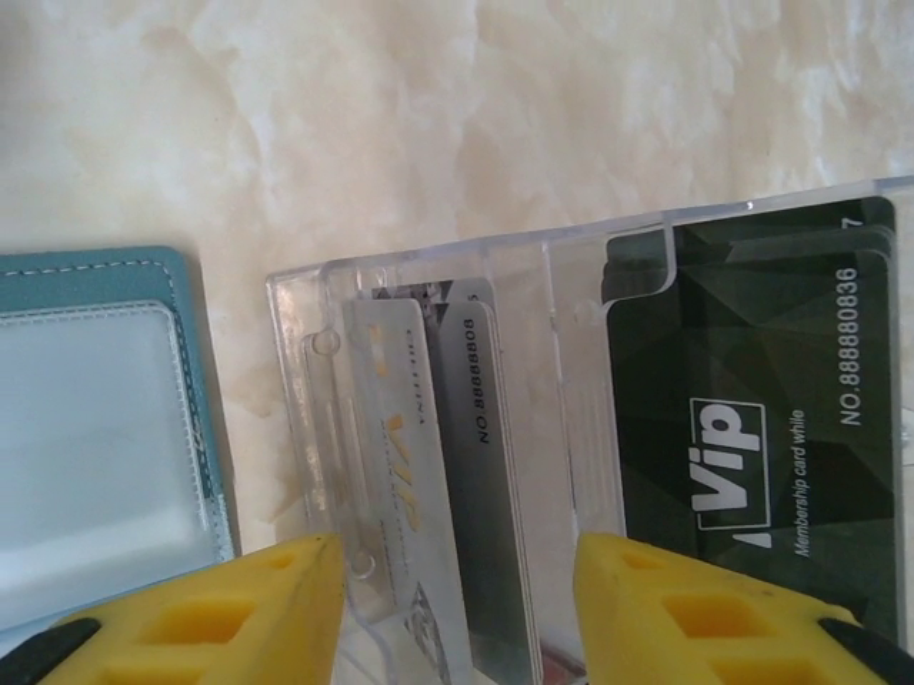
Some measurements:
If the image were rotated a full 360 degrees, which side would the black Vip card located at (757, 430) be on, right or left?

right

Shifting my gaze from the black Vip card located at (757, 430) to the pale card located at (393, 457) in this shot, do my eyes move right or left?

left

